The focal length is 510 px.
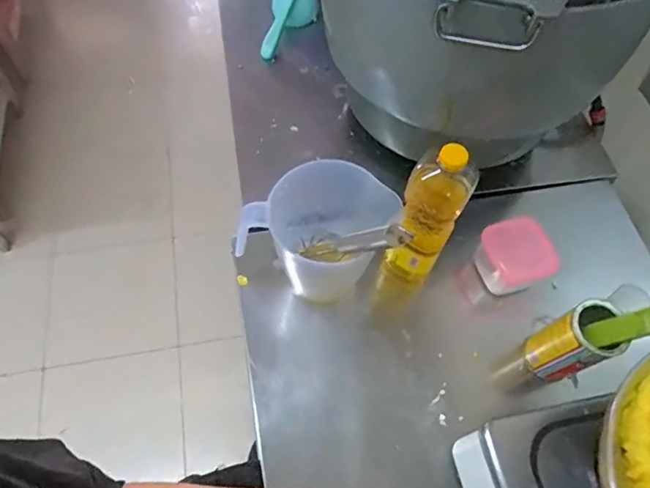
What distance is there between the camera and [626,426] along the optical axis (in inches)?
21.00

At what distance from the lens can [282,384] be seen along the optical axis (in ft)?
2.33

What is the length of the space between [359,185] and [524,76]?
0.980ft

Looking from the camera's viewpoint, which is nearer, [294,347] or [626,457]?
[626,457]

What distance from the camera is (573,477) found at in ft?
1.79

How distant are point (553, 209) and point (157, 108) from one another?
67.62 inches

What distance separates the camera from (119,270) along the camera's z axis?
5.960 ft

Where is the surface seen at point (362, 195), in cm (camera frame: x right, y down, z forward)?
(5.1, -6.6, 68.9)

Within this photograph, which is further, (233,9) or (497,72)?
(233,9)

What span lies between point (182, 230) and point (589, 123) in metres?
1.33

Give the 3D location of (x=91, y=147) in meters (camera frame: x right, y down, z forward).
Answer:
(-0.954, -0.394, 2.078)

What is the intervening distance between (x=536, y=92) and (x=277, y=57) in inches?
21.35

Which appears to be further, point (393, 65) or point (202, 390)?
point (202, 390)

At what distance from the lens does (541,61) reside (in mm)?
714

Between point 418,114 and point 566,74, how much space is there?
0.716ft

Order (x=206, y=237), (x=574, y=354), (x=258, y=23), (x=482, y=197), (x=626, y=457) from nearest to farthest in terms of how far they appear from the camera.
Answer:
(x=626, y=457)
(x=574, y=354)
(x=482, y=197)
(x=258, y=23)
(x=206, y=237)

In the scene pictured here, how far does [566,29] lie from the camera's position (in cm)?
68.3

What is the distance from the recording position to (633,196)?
104.1 cm

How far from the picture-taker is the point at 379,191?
26.84 inches

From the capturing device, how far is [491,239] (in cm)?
76.1

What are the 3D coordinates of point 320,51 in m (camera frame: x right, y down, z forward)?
(-0.008, -0.401, 1.059)

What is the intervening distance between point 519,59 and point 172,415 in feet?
3.96

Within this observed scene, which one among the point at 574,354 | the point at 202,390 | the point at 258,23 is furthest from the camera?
the point at 202,390
